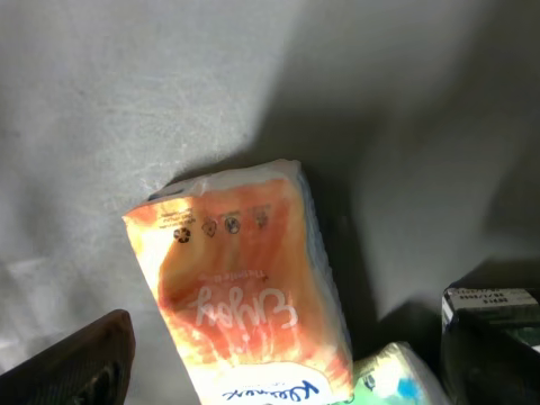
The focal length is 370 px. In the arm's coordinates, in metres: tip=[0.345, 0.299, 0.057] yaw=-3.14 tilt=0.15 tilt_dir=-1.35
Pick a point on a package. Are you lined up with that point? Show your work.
Package: pixel (224, 236)
Spot straight below the gripper: (283, 318)
Error right in the picture ≈ -0.016 m
Error up in the picture ≈ 0.022 m
Picture right, in the arm's axes = (cos(yaw), sin(yaw)) = (cos(-3.14), sin(-3.14)) = (-1.000, -0.002)
Picture up, in the arm's axes = (-sin(yaw), cos(yaw)) = (0.002, -1.000)
Move = error right · picture right + error up · picture up = -0.016 · (-1.000, -0.002) + 0.022 · (0.002, -1.000) = (0.016, -0.022) m
New position = tip + move = (0.345, 0.299) + (0.016, -0.022) = (0.361, 0.277) m
Distance to move = √(0.016² + (-0.022)²) = 0.027 m
Lined up (within 0.02 m)? 0.027 ≥ 0.02, so no
